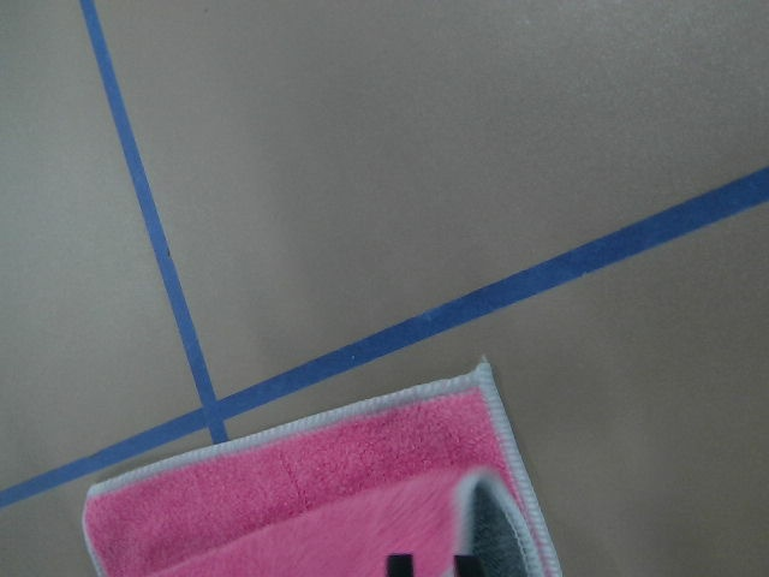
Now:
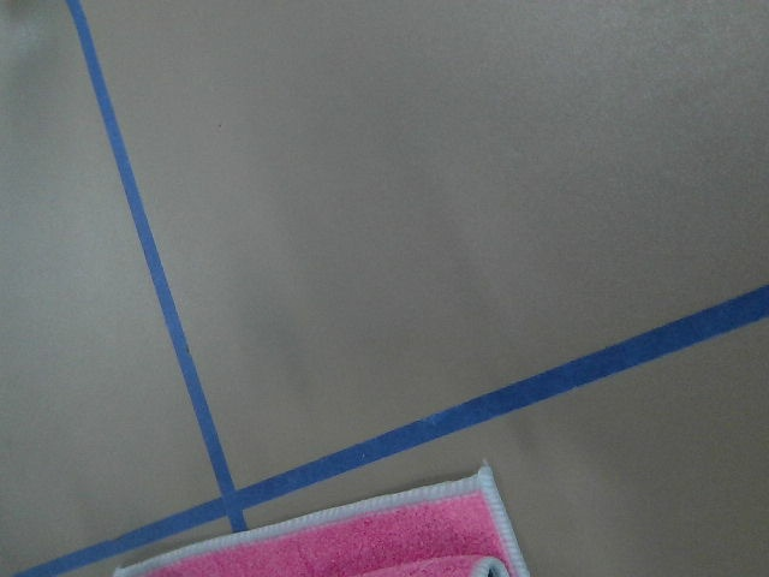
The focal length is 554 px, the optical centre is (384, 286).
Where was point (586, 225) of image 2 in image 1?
[605, 95]
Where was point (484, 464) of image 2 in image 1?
[483, 360]
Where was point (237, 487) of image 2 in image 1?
[218, 397]
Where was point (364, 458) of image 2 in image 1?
[354, 360]
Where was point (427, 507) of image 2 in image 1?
[419, 407]
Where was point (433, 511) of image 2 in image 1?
[426, 410]
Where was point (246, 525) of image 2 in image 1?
[227, 436]
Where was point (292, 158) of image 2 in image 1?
[284, 40]
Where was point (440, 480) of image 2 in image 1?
[435, 379]
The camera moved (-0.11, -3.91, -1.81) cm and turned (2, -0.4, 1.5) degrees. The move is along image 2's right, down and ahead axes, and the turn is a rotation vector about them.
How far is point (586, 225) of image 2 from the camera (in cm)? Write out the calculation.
Match in image 1: (605, 95)
Lens distortion: small
Corrected for the turn = (605, 95) rotated by (-2, 0.4, -1.5) degrees = (602, 110)
Disparity in y = 110 - 225 = -115 px
Pixels from centre = 110 - 286 = -176 px
Depth = (focal length × move down - pixels from centre × move ahead) / disparity = (554 × (-3.91) - (-176) × (-1.81)) / (-115) = (-2166.14 - 318.56) / (-115) = -2484.7 / (-115) = 21.6 cm
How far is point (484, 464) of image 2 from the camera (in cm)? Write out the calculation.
Match in image 1: (483, 360)
Lens distortion: small
Corrected for the turn = (483, 360) rotated by (-2, 0.4, -1.5) degrees = (490, 377)
Disparity in y = 377 - 464 = -87 px
Pixels from centre = 377 - 286 = 91 px
Depth = (focal length × move down - pixels from centre × move ahead) / disparity = (554 × (-3.91) - 91 × (-1.81)) / (-87) = (-2166.14 - (-164.71)) / (-87) = -2001.43 / (-87) = 23.0 cm
